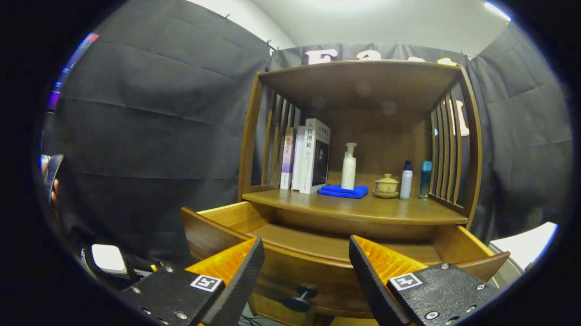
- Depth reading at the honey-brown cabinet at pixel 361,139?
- 65.7 cm
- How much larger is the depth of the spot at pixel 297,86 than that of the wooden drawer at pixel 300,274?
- 33.0 cm
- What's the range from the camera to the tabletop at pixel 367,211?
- 34.7 cm
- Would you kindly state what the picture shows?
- The picture shows a gripper in front of a wooden cabinet that has an open drawer and a shelf holding books, bottles and a lidded cup.
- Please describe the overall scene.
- A wooden cabinet with an open shelf and an open drawer stands before dark fabric curtains. Books, a folded blue cloth, a pump bottle, a lidded cup and two other bottles are arranged on the shelf. Two gripper fingers with orange inner surfaces extend into view from the bottom.
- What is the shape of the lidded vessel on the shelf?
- Round, with a domed lid
